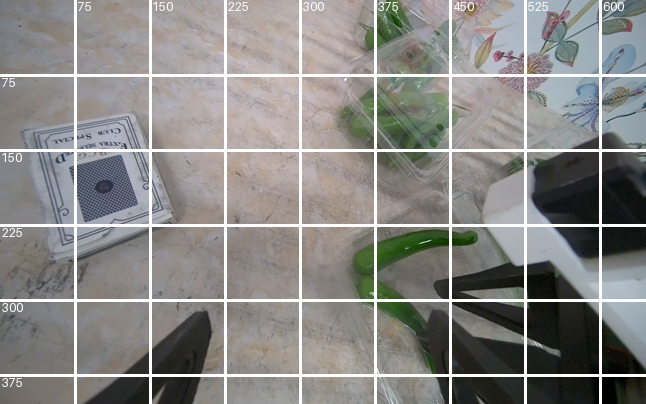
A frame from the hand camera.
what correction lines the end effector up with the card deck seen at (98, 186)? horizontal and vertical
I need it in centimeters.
14.8 cm to the left, 2.6 cm up
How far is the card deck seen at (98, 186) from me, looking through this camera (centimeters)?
15.1 cm
